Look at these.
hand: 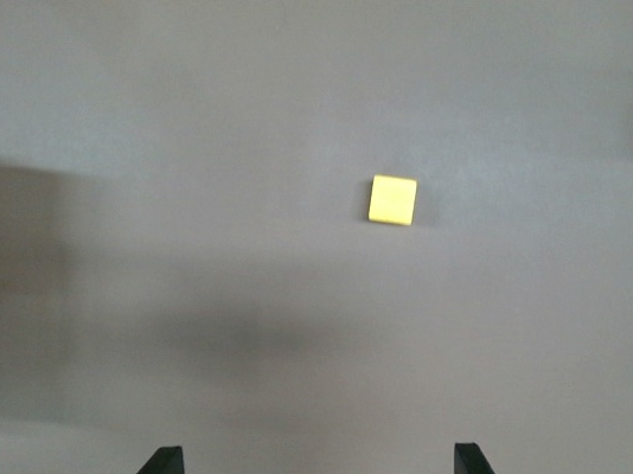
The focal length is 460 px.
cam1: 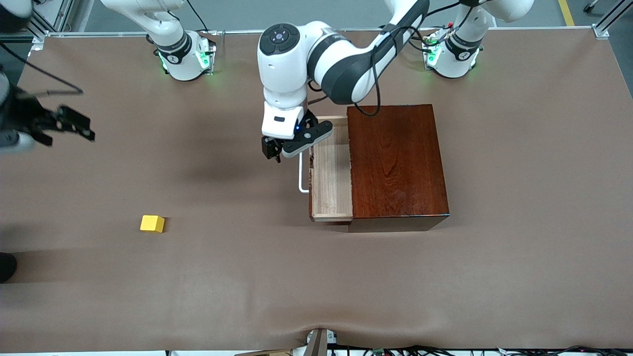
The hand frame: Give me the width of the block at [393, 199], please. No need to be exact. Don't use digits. Five centimetres.
